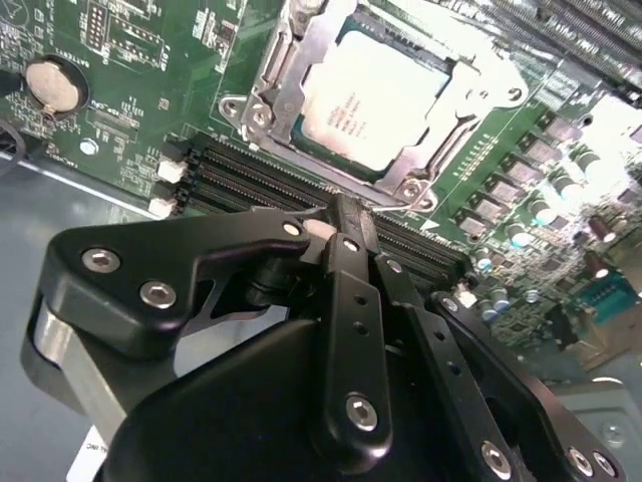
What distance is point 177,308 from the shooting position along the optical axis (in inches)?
2.84

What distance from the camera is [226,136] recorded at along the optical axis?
0.170m

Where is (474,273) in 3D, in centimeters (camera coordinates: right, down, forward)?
(7.5, 1.7, 19.1)

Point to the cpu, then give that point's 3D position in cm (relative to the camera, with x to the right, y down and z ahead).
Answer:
(366,99), at (1.8, -5.1, 14.8)

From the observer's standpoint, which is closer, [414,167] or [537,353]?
[414,167]

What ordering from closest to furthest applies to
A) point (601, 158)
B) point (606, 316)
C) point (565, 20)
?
1. point (565, 20)
2. point (601, 158)
3. point (606, 316)

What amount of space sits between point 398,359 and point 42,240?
199 mm

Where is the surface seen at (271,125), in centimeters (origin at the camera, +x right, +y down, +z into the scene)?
(-1.9, -4.5, 15.8)

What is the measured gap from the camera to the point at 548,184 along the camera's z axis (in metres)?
0.171

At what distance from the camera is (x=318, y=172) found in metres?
0.176

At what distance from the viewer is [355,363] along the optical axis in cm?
7.5

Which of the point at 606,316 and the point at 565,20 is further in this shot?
the point at 606,316

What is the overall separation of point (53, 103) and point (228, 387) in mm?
155

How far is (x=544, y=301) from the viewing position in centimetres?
21.6

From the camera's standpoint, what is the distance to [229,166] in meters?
0.176

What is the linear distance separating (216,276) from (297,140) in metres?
0.085

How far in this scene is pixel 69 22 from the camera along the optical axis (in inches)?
5.77

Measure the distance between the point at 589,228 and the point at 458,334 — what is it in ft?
0.388
